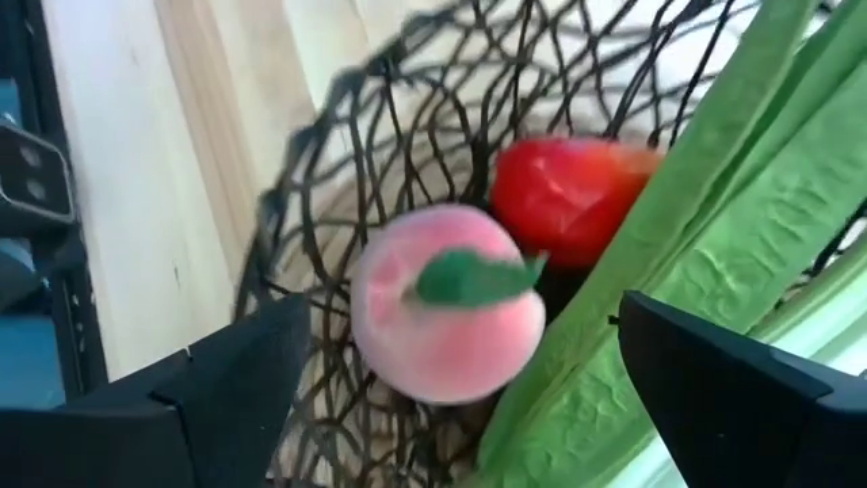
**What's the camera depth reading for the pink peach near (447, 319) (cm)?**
15.2

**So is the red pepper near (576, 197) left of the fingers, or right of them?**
right

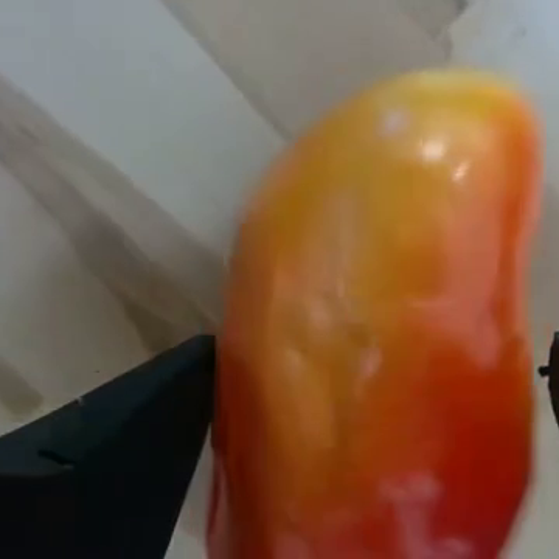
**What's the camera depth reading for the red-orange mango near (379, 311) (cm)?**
8.9

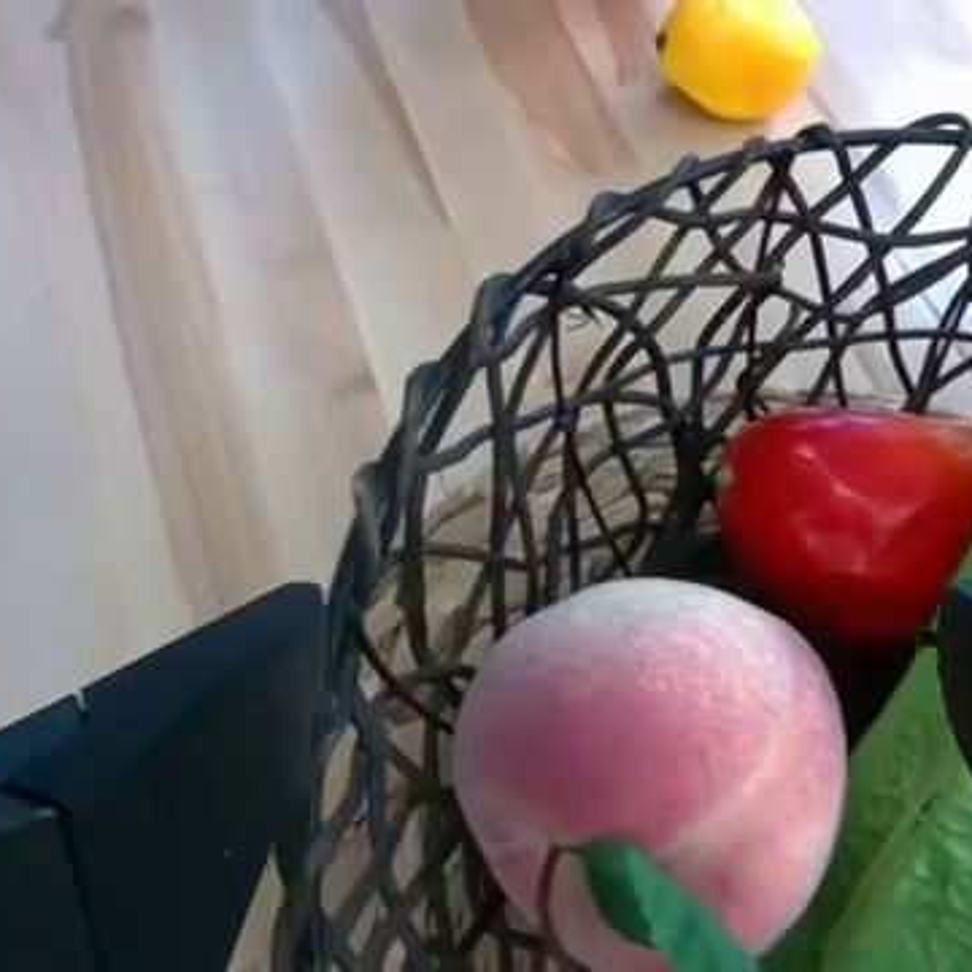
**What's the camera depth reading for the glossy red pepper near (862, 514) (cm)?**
21.6

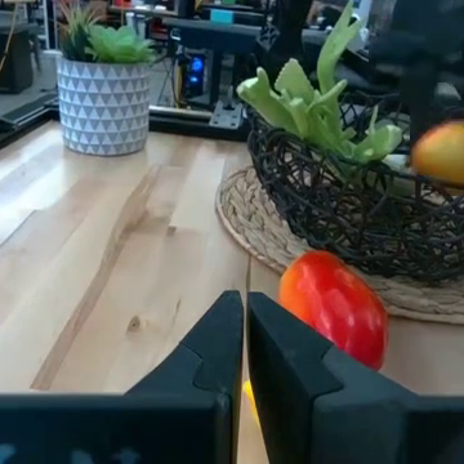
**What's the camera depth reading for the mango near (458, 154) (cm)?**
31.0

